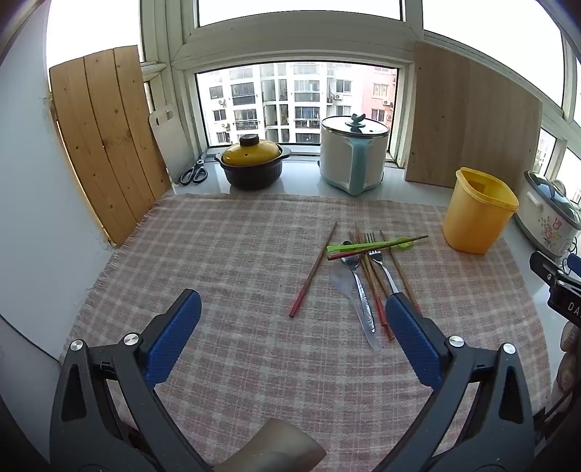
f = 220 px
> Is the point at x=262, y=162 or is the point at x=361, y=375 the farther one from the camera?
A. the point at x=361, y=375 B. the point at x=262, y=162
B
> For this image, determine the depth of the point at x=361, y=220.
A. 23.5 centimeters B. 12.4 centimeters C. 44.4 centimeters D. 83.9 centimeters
C
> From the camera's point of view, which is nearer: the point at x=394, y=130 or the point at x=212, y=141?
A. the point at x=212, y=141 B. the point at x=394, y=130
B
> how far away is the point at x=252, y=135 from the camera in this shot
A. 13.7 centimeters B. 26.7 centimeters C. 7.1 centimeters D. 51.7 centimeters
D
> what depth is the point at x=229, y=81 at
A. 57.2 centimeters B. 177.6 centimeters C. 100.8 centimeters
A
